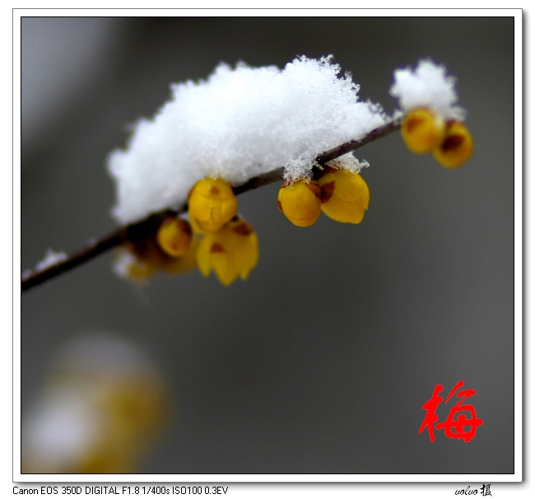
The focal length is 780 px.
**Find the distance between the tree branch @ [155, 218] and the camera.**
6.4 inches

